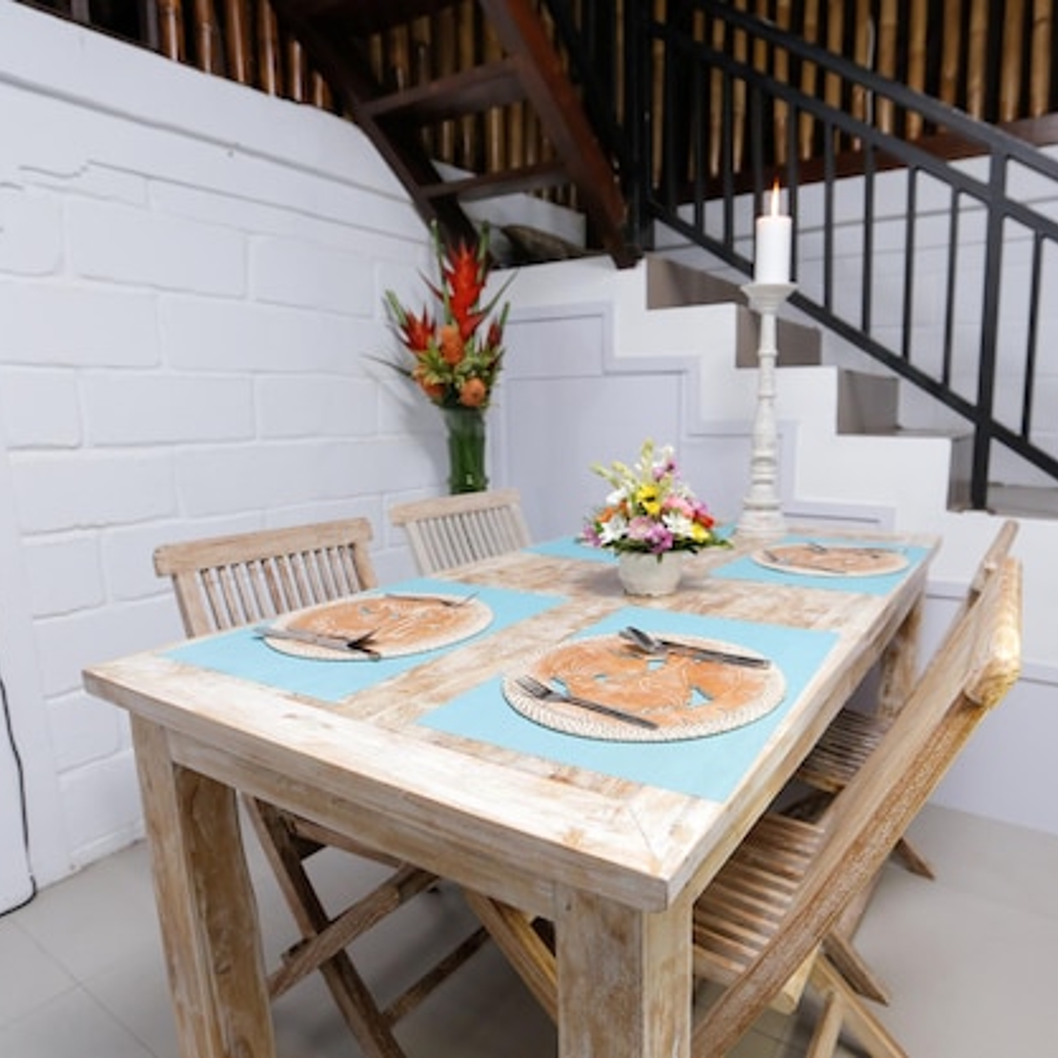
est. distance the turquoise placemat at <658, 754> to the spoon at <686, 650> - 250 millimeters
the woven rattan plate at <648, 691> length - 313 millimeters
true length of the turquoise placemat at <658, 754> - 386 millimeters
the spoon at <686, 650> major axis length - 188 millimeters
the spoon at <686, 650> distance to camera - 1080 millimeters
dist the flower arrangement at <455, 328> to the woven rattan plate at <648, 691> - 1466 millimeters
